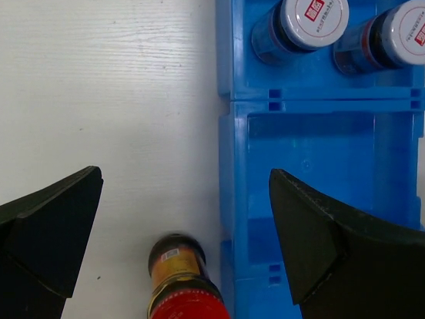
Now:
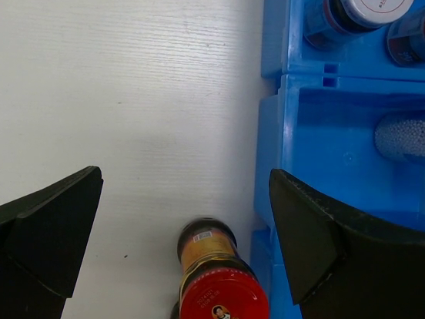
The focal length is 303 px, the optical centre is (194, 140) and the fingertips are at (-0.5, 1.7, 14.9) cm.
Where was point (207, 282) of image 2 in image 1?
[171, 304]
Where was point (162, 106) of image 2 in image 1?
[124, 129]
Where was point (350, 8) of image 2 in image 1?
[291, 34]
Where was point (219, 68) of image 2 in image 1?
[177, 88]
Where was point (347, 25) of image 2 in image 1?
[291, 46]
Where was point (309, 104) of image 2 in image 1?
[260, 121]
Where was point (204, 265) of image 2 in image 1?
[169, 287]
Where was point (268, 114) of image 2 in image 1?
[225, 132]
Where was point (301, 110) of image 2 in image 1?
[253, 129]
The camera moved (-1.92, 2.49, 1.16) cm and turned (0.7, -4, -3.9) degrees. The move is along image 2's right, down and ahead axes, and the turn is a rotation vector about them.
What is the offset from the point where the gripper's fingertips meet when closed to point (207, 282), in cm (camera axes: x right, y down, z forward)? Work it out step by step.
Same point in image 1: (171, 304)
Lens distortion: small
With the camera's turn undone = (171, 304) rotated by (-0.7, 4, 3.9) degrees = (181, 307)
Parallax in x = 181 - 207 = -26 px
Pixels from centre = 181 - 194 = -13 px
Depth = (focal length × move right - pixels from centre × move ahead) / parallax = (303 × (-1.92) - (-13) × 1.16) / (-26) = (-581.76 - (-15.08)) / (-26) = -566.68 / (-26) = 21.8 cm
Right of the camera = (x - centre x) × depth / focal length = (207 - 194) × 21.8 / 303 = 0.9 cm
Down from the camera = (y - centre y) × depth / focal length = (282 - 140) × 21.8 / 303 = 10.2 cm
From the fingertips = (right, down, depth) - fingertips = (0.9, 10.2, 21.8) - (-0.5, 1.7, 14.9) = (1.4, 8.5, 6.9) cm
Is that point where the fingertips would close? no
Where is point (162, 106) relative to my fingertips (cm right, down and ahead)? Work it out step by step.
Same point in image 1: (124, 129)
Lens distortion: small
With the camera's turn undone = (124, 129) rotated by (-0.7, 4, 3.9) degrees = (147, 129)
Parallax in y = 129 - 106 = 23 px
Pixels from centre = 129 - 140 = -11 px
Depth = (focal length × move down - pixels from centre × move ahead) / parallax = (303 × 2.49 - (-11) × 1.16) / 23 = (754.47 - (-12.76)) / 23 = 767.23 / 23 = 33.4 cm
Right of the camera = (x - centre x) × depth / focal length = (162 - 194) × 33.4 / 303 = -3.5 cm
Down from the camera = (y - centre y) × depth / focal length = (106 - 140) × 33.4 / 303 = -3.7 cm
From the fingertips = (right, down, depth) - fingertips = (-3.5, -3.7, 33.4) - (-0.5, 1.7, 14.9) = (-3.0, -5.4, 18.5) cm
Is that point where the fingertips would close? no
